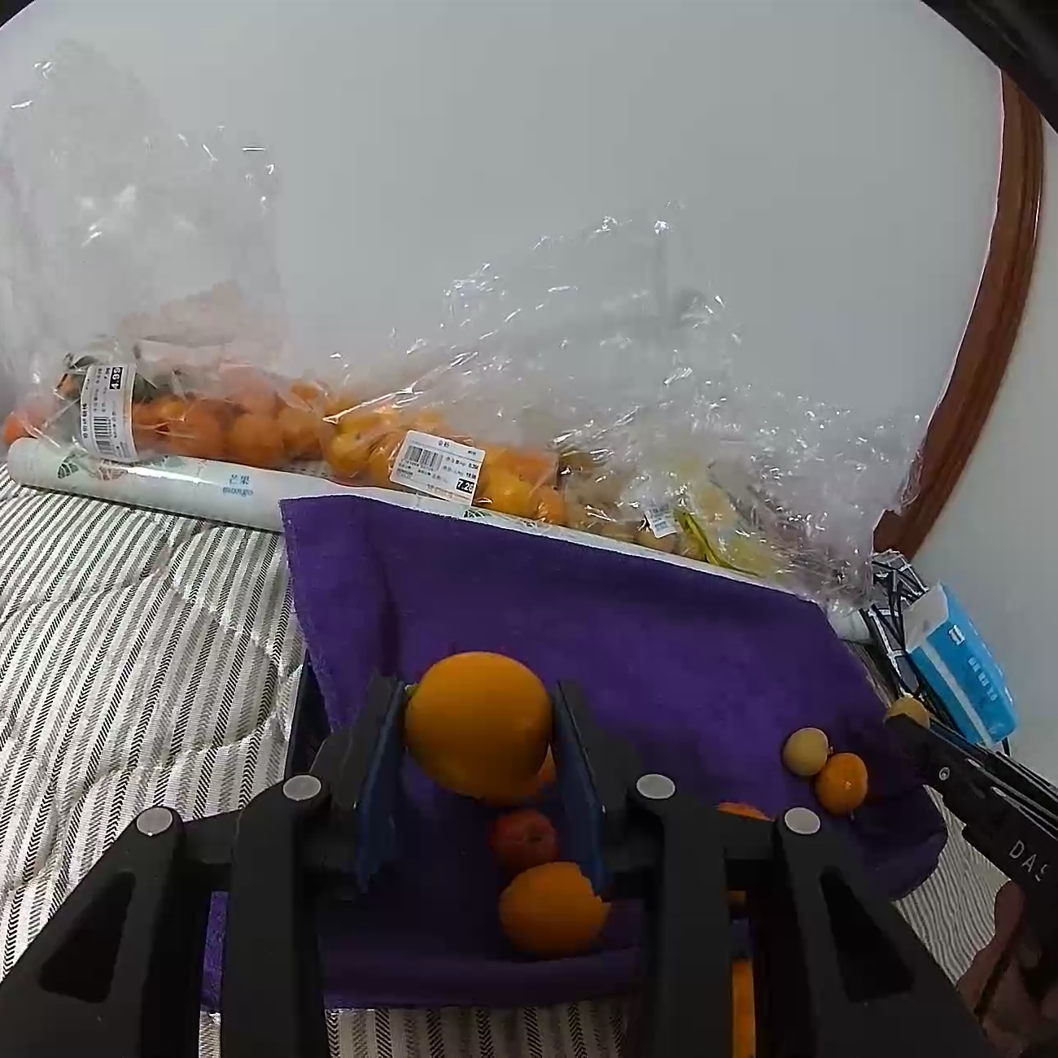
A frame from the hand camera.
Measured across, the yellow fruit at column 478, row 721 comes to 3.3 cm.
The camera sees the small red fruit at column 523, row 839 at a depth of 14.5 cm.
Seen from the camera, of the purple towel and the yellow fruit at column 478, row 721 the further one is the purple towel.
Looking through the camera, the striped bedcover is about 15.9 cm away.
